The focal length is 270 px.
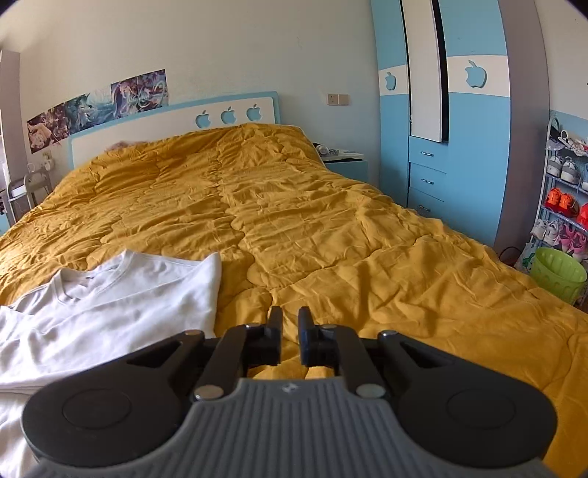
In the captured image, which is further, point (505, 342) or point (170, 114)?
point (170, 114)

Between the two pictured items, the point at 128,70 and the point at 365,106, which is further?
the point at 365,106

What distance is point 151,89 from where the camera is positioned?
4.833 feet

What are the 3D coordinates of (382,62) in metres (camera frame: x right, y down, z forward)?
(0.692, -1.406, 1.671)

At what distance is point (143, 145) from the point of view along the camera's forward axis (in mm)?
1360

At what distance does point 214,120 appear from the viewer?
1638 millimetres

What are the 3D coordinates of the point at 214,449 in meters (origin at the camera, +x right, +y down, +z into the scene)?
(-0.014, 0.036, 0.038)

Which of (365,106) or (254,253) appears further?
(365,106)

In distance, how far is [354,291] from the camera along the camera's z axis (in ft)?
1.083

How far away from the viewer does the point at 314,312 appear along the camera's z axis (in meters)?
0.306

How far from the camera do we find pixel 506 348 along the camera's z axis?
190 mm

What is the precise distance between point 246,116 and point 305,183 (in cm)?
108.3

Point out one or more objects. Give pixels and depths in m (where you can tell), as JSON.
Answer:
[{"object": "green basket", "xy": [557, 276]}, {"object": "blue wardrobe", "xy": [459, 147], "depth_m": 1.229}, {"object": "white shirt", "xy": [110, 312], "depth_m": 0.313}, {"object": "shoe rack", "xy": [566, 191]}]

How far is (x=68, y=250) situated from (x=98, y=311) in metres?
0.397

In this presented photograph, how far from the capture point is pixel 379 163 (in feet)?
6.872

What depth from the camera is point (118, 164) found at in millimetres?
1261

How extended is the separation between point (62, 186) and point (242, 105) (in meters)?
1.263

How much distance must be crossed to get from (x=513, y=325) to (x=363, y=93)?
2.095 metres
